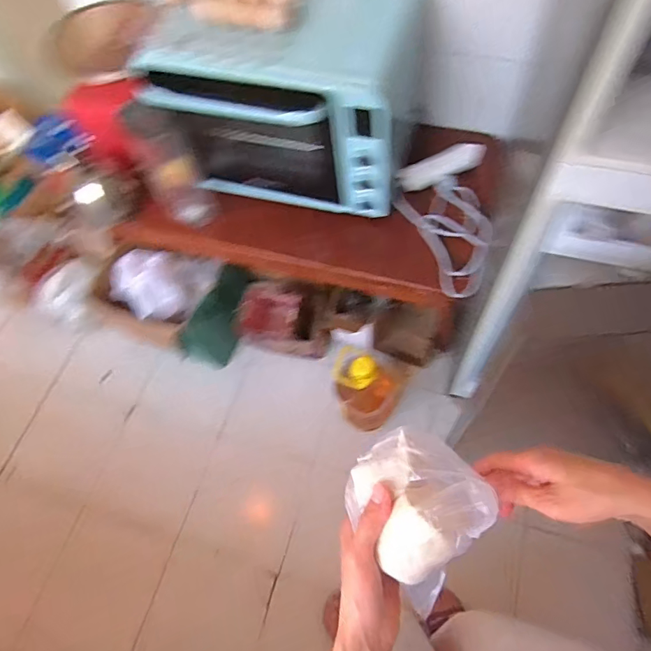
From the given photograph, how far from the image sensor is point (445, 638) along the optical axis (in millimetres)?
988

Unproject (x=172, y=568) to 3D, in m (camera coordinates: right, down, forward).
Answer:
(-0.407, 0.653, 1.254)

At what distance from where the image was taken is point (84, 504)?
4.483 ft

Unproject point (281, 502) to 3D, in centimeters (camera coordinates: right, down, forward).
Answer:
(-12.3, 50.1, 130.6)

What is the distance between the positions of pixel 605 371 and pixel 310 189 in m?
0.83

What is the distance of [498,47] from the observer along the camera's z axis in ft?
3.30

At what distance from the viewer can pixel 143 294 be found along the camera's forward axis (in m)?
1.23

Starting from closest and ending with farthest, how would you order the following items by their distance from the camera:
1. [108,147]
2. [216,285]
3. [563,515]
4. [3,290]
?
[563,515]
[108,147]
[216,285]
[3,290]

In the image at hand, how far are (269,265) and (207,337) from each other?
0.34 m

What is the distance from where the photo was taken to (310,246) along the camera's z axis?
1194 millimetres

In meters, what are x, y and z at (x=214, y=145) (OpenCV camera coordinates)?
(-0.251, -0.410, 1.063)

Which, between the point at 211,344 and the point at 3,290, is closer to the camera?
the point at 211,344

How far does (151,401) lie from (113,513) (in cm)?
32.5

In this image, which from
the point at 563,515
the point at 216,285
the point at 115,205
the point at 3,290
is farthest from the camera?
the point at 3,290

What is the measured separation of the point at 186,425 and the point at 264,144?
2.779 feet

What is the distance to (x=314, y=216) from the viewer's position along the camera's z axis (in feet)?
3.79

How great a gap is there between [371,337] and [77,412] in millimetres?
964

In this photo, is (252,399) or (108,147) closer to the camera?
(108,147)

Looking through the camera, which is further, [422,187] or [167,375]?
[167,375]

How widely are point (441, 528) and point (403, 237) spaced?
0.90 meters

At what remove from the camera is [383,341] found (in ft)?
4.15

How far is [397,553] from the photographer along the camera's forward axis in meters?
0.34

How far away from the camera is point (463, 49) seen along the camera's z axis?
3.509 ft
